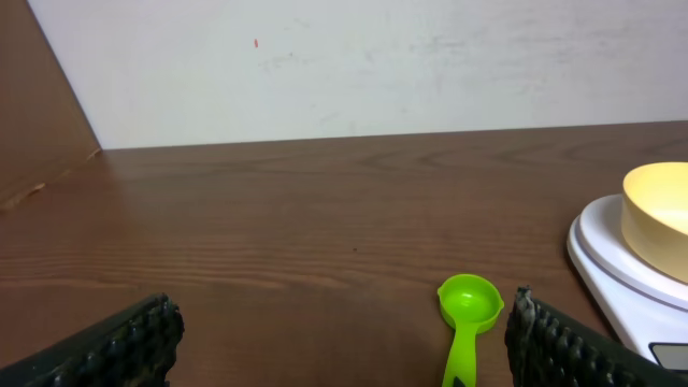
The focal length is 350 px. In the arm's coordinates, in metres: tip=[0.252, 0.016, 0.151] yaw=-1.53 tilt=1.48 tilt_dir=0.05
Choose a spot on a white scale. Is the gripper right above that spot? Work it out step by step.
White scale: at (641, 297)
Spot straight below the gripper: below the image
Error right in the image ≈ 0.208 m
Error up in the image ≈ 0.116 m
Image right, in the arm's axes = (cos(yaw), sin(yaw)) = (cos(-1.53), sin(-1.53)) = (0.041, -0.999)
Image up, in the arm's axes = (-sin(yaw), cos(yaw)) = (0.999, 0.041)
Move = error right * image right + error up * image up = 0.208 * (0.041, -0.999) + 0.116 * (0.999, 0.041) = (0.124, -0.203) m
Goal = tip + move = (0.252, 0.016) + (0.124, -0.203) = (0.376, -0.187) m
Distance to move = sqrt(0.124^2 + (-0.203)^2) = 0.238 m
Lined up (within 0.02 m)? 0.238 >= 0.02, so no
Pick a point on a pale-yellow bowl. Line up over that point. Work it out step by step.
Pale-yellow bowl: at (656, 183)
Spot straight below the gripper: below the image
Error right in the image ≈ 0.258 m
Error up in the image ≈ 0.194 m
Image right, in the arm's axes = (cos(yaw), sin(yaw)) = (cos(-1.53), sin(-1.53)) = (0.041, -0.999)
Image up, in the arm's axes = (-sin(yaw), cos(yaw)) = (0.999, 0.041)
Move = error right * image right + error up * image up = 0.258 * (0.041, -0.999) + 0.194 * (0.999, 0.041) = (0.204, -0.250) m
Goal = tip + move = (0.252, 0.016) + (0.204, -0.250) = (0.456, -0.234) m
Distance to move = sqrt(0.204^2 + (-0.250)^2) = 0.323 m
Already lined up (within 0.02 m)? 0.323 >= 0.02, so no
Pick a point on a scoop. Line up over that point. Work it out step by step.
Scoop: at (471, 304)
Spot straight below the gripper: below the image
Error right in the image ≈ 0.087 m
Error up in the image ≈ 0.128 m
Image right, in the arm's axes = (cos(yaw), sin(yaw)) = (cos(-1.53), sin(-1.53)) = (0.041, -0.999)
Image up, in the arm's axes = (-sin(yaw), cos(yaw)) = (0.999, 0.041)
Move = error right * image right + error up * image up = 0.087 * (0.041, -0.999) + 0.128 * (0.999, 0.041) = (0.131, -0.082) m
Goal = tip + move = (0.252, 0.016) + (0.131, -0.082) = (0.383, -0.066) m
Distance to move = sqrt(0.131^2 + (-0.082)^2) = 0.155 m
Already lined up (within 0.02 m)? 0.155 >= 0.02, so no
